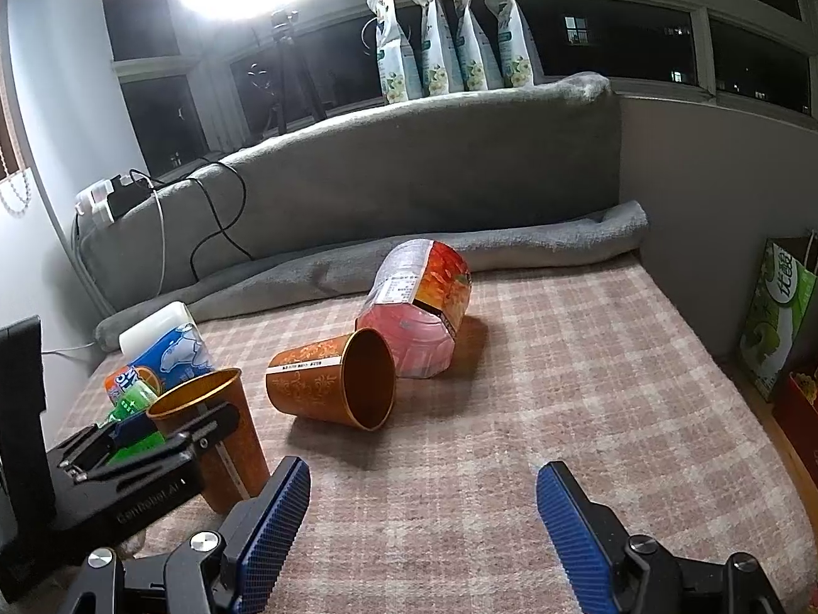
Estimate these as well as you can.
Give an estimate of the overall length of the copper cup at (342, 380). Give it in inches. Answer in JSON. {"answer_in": 3.9}
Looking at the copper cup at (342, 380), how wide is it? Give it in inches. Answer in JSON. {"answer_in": 2.3}
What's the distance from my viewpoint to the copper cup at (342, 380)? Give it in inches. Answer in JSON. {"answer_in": 9.6}
